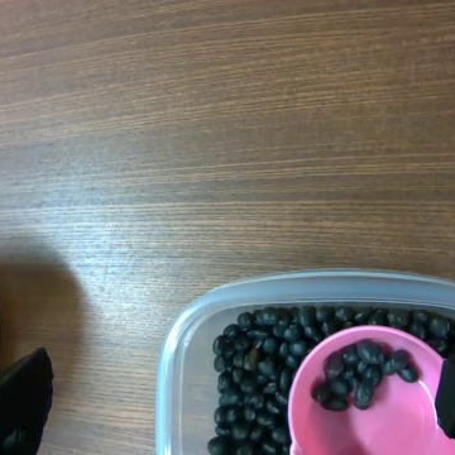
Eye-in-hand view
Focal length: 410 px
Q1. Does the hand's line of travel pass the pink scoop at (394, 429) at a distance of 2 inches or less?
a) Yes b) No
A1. b

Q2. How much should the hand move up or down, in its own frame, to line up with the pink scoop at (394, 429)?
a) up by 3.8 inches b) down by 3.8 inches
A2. b

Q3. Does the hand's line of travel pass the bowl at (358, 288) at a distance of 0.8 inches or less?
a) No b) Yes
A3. a

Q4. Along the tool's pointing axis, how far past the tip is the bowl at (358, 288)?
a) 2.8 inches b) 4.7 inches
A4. a

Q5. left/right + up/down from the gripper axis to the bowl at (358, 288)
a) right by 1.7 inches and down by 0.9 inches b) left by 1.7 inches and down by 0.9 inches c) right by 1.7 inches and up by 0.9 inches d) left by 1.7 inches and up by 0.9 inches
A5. a

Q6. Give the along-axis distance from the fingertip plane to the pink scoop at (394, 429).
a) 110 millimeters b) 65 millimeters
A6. b

